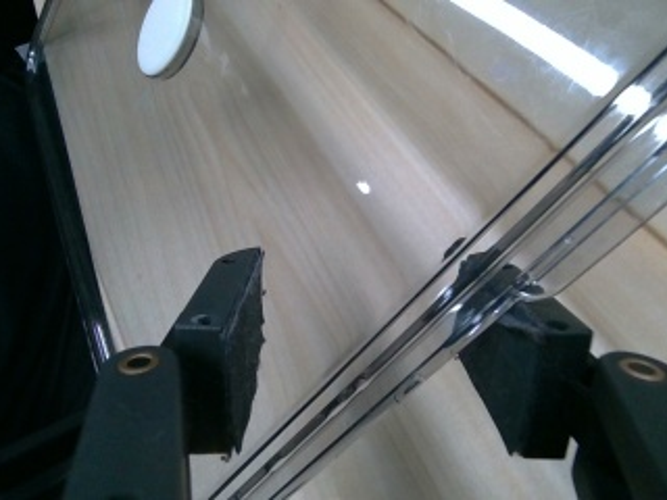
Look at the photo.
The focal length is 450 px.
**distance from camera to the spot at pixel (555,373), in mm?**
Approximately 72 millimetres.

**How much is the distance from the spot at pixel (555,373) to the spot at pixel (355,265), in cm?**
That's roughly 10.3 centimetres.

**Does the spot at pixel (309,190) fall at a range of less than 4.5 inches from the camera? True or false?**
False.

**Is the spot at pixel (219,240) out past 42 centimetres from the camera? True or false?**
False.

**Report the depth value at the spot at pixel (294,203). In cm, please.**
Somewhere near 18.9 centimetres.

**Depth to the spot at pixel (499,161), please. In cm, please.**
Roughly 18.3 centimetres.

